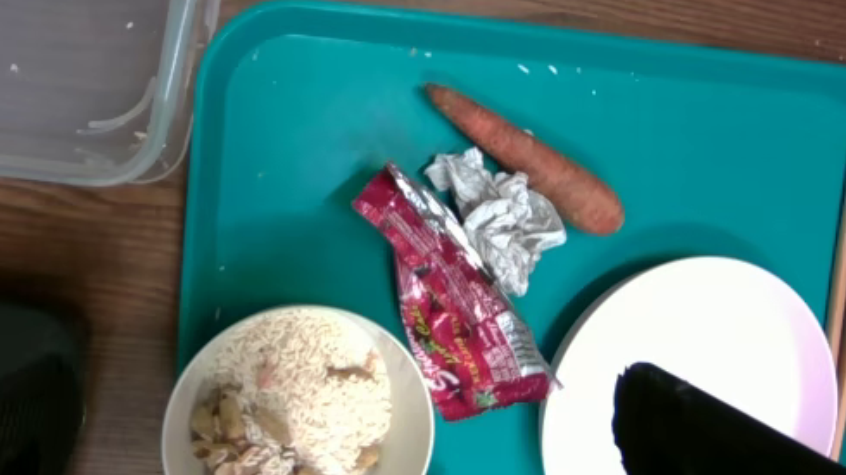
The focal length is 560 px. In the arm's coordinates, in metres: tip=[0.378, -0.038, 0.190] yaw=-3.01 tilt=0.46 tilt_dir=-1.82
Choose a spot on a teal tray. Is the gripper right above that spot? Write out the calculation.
Teal tray: pixel (707, 126)
Where the gripper would land: (279, 241)
Offset right in the picture ≈ 0.251 m
Offset up in the picture ≈ 0.066 m
Picture right, in the arm's axes = (cos(yaw), sin(yaw)) = (cos(-3.01), sin(-3.01)) = (-0.991, -0.131)
Picture up, in the arm's axes = (-sin(yaw), cos(yaw)) = (0.131, -0.991)
Move = offset right × picture right + offset up × picture up = 0.251 × (-0.991, -0.131) + 0.066 × (0.131, -0.991) = (-0.240, -0.098) m
New position = tip + move = (0.378, -0.038) + (-0.240, -0.098) = (0.138, -0.136) m
Distance to move = √((-0.240)² + (-0.098)²) = 0.259 m
Lined up (within 0.02 m)? 0.259 ≥ 0.02, so no
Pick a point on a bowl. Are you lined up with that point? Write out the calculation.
Bowl: pixel (401, 455)
Where the gripper would land: (279, 241)
Offset right in the picture ≈ 0.057 m
Offset up in the picture ≈ -0.099 m
Picture right, in the arm's axes = (cos(yaw), sin(yaw)) = (cos(-3.01), sin(-3.01)) = (-0.991, -0.131)
Picture up, in the arm's axes = (-sin(yaw), cos(yaw)) = (0.131, -0.991)
Move = offset right × picture right + offset up × picture up = 0.057 × (-0.991, -0.131) + (-0.099) × (0.131, -0.991) = (-0.069, 0.091) m
New position = tip + move = (0.378, -0.038) + (-0.069, 0.091) = (0.309, 0.053) m
Distance to move = √((-0.069)² + 0.091²) = 0.114 m
Lined up (within 0.02 m)? 0.114 ≥ 0.02, so no
